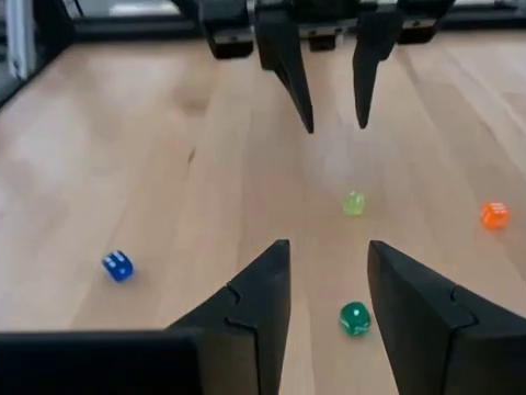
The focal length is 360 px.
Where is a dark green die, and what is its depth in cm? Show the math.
Pixel: (355, 319)
Edge pixels: (355, 301), (355, 336)
Apparent size = 336 − 301 = 35 px
Actual size ≈ 2.0 cm
Depth = focal length × actual size ÷ apparent size = 360 × 2.0 ÷ 35 = 20.6 cm
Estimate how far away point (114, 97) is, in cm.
41.6
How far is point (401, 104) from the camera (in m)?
0.388
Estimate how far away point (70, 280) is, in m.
0.236
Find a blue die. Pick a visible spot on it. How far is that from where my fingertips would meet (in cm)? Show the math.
Where the fingertips would meet: pixel (334, 256), depth ≈ 10.9 cm
Blue die: pixel (118, 267), depth ≈ 22.9 cm
Forward = object depth − fingertip depth = 22.9 − 10.9 = 12.0 cm
Right of the fingertips ≈ -12.7 cm
Down from the fingertips ≈ 2.8 cm
Total distance = √(forward² + right² + down²) = √(12.0² + (-12.7)² + 2.8²) = 17.7 cm
